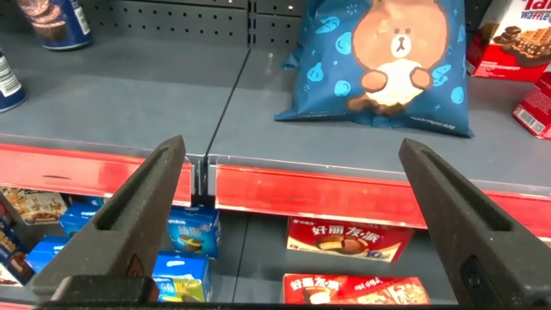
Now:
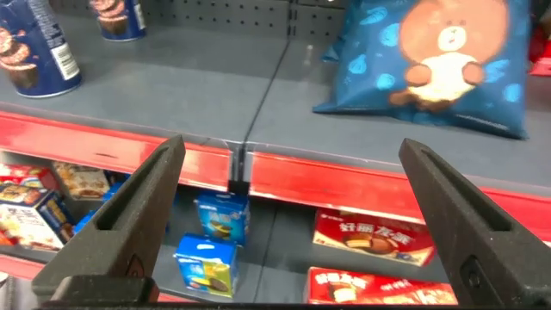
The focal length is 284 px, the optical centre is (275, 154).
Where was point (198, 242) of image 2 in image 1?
[168, 259]
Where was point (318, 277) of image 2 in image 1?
[292, 284]
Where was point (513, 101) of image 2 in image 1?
[458, 102]
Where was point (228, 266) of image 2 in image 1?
[200, 281]
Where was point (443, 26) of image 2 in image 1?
[391, 34]
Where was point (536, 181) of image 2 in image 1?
[482, 175]
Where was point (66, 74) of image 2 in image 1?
[6, 90]
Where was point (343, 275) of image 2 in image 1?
[318, 279]
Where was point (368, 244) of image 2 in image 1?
[340, 246]
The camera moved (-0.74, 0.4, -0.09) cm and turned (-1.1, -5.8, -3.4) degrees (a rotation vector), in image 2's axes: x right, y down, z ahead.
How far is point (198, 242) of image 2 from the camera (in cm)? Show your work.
Match in image 1: (168, 259)
Lens distortion: small
With the camera's turn undone = (168, 259) rotated by (1.1, 5.8, 3.4) degrees = (195, 244)
Parallax in x = 195 - 198 = -3 px, too small to triangulate
Depth: about 50.6 cm
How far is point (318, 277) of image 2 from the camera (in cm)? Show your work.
Match in image 1: (292, 284)
Lens distortion: small
With the camera's turn undone = (292, 284) rotated by (1.1, 5.8, 3.4) degrees = (313, 280)
Parallax in x = 313 - 318 = -5 px, too small to triangulate
Depth: about 49.4 cm
